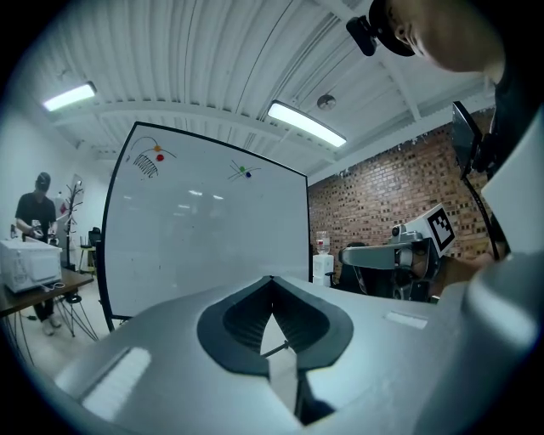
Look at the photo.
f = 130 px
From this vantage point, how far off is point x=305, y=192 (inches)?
40.2 inches, roughly.
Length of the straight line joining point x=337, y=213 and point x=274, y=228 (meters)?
2.034 meters or so.
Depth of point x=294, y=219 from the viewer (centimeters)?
89.9 centimeters or so.
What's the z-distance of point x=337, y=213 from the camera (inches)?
It's roughly 93.0 inches from the lens.
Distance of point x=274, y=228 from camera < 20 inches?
No
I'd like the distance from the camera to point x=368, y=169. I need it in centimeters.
It's about 181.9 centimeters away.
